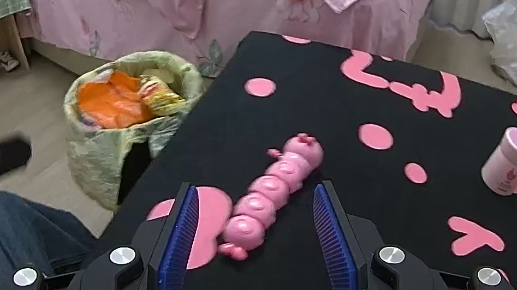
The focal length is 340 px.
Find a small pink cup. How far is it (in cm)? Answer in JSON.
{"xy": [507, 161], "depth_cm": 30.0}
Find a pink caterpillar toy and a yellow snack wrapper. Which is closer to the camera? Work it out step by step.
Pink caterpillar toy: at (273, 197), depth ≈ 28.9 cm
Yellow snack wrapper: at (159, 96), depth ≈ 43.5 cm
Compare the depths: 28.9 < 43.5
Closer: pink caterpillar toy
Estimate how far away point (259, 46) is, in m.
0.557
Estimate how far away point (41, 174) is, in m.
0.987
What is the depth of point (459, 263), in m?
0.250
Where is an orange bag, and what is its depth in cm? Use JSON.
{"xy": [112, 96], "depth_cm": 49.4}
